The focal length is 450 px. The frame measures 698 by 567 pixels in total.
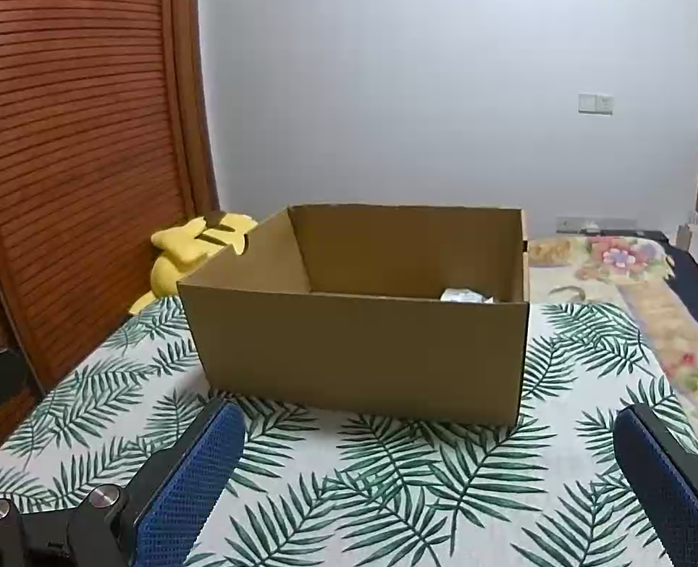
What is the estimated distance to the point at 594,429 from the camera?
321mm

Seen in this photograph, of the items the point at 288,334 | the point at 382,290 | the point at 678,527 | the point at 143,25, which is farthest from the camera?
the point at 143,25

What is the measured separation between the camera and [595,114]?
5.662ft

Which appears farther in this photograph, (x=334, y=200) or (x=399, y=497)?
(x=334, y=200)

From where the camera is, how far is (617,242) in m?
1.229

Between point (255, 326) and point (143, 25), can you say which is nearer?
point (255, 326)

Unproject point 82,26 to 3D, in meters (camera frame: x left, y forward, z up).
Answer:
(0.669, 0.796, 0.589)

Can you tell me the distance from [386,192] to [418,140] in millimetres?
313

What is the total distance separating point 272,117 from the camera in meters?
2.147

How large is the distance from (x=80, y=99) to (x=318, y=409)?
935 mm

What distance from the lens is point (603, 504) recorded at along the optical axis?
253 millimetres

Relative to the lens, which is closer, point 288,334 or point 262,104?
point 288,334

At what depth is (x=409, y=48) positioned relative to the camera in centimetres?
183.2

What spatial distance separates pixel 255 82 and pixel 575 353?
6.962 feet

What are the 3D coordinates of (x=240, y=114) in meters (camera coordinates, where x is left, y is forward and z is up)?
(0.592, 2.183, 0.868)

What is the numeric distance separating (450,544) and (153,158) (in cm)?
120.4

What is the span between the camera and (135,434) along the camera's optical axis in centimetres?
38.8

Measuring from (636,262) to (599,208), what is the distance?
917 millimetres

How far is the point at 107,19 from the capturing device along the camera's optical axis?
86.6 cm

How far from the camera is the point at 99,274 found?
973mm

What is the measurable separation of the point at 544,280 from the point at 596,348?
0.768 m

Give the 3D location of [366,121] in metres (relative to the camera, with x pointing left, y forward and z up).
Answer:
(-0.068, 2.038, 0.772)

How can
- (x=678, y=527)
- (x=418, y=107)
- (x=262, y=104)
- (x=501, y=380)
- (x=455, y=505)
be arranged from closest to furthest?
(x=678, y=527), (x=455, y=505), (x=501, y=380), (x=418, y=107), (x=262, y=104)
